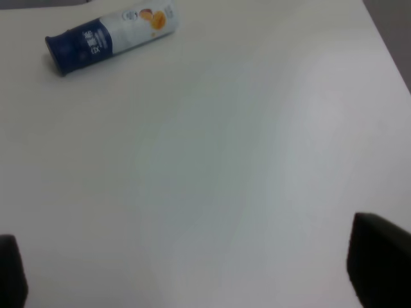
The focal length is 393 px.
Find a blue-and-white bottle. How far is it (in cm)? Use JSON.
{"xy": [109, 35], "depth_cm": 50.1}
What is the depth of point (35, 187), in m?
0.42
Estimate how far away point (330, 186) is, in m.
0.43
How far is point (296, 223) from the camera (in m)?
0.40
